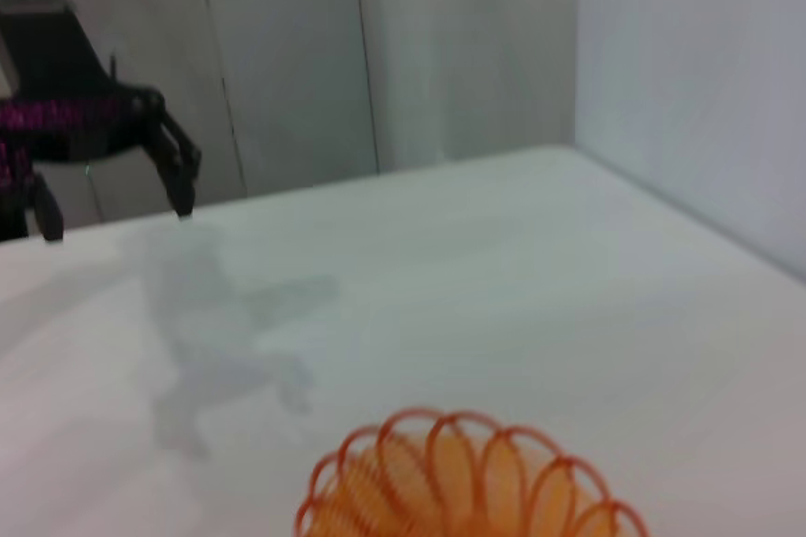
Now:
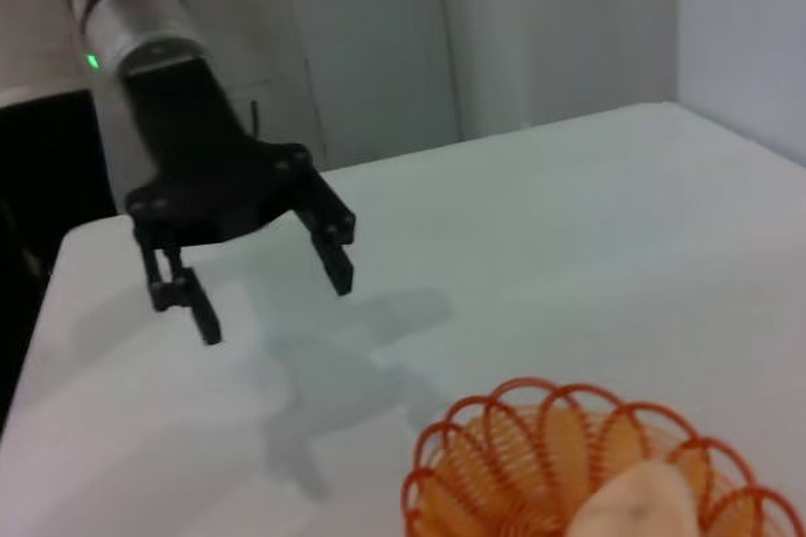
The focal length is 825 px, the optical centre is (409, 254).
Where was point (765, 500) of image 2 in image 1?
[618, 513]
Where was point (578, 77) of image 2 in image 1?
[487, 111]
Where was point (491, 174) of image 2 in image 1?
[399, 208]
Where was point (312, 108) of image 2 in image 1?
[229, 130]
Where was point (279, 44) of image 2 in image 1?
[196, 66]
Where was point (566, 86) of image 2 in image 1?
[476, 119]
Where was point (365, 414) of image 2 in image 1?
[271, 442]
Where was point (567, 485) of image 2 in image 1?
[453, 505]
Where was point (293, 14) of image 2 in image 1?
[210, 37]
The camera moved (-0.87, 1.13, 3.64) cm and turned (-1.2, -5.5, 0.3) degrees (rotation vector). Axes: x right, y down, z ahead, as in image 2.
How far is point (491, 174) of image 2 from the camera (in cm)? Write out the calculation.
In image 1: (399, 208)
Lens distortion: small
Without the rotation = (399, 208) rotated by (1.2, 5.5, -0.3) degrees = (478, 190)
Parallax in y = 190 - 174 = 16 px
Pixels from centre = 190 - 254 = -64 px
Depth = (focal length · move down - pixels from centre · move ahead) / parallax = (825 · 1.13 - (-64) · 3.64) / 16 = (932.25 - (-232.96)) / 16 = 1165.21 / 16 = 72.8 cm
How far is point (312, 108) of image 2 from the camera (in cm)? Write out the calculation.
In image 1: (229, 130)
Lens distortion: small
Without the rotation = (229, 130) rotated by (1.2, 5.5, -0.3) degrees = (309, 115)
Parallax in y = 115 - 108 = 7 px, too small to triangulate
Estimated depth ≈ 211.7 cm
